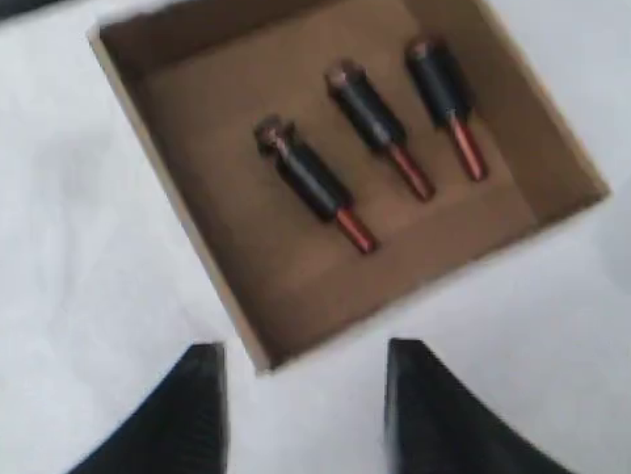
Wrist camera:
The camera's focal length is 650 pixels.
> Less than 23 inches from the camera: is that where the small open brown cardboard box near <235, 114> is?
yes
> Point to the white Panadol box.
no white Panadol box in this image
